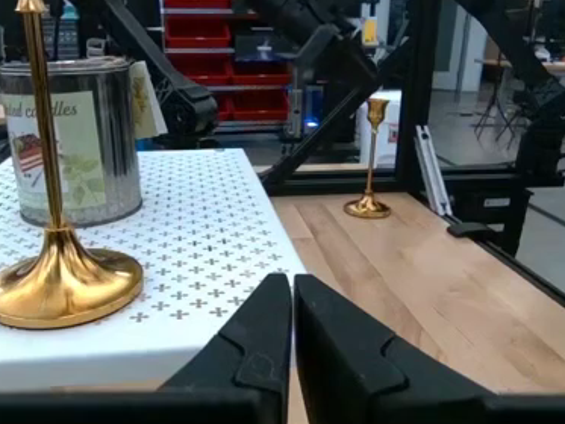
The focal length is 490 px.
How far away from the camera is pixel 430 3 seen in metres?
0.721

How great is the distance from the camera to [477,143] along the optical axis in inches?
142.58

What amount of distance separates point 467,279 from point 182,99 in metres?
0.436

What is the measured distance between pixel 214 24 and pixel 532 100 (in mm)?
3505

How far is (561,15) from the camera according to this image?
15.320ft

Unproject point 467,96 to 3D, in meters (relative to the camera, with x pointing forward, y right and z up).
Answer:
(4.822, 1.755, 1.109)

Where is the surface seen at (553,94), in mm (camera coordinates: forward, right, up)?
(808, 429, 187)

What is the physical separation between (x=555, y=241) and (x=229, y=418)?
3047 millimetres

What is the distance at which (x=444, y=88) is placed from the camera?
478.1 centimetres

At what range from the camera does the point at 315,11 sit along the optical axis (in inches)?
23.81

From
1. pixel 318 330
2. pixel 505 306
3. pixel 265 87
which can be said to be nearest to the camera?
pixel 318 330

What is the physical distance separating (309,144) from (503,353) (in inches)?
17.02

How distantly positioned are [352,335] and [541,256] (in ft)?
9.054

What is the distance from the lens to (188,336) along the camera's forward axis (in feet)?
0.599

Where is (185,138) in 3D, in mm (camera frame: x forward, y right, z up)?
(711, -143, 108)

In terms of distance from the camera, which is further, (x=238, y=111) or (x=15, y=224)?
(x=238, y=111)

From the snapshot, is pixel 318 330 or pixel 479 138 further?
pixel 479 138

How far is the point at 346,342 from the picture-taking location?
7.3 centimetres

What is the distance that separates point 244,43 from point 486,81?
2.495 m

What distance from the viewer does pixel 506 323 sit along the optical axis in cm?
45.6

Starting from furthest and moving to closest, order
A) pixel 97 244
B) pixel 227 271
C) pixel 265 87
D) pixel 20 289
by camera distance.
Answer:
pixel 265 87
pixel 97 244
pixel 227 271
pixel 20 289

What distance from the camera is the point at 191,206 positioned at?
1.053 feet
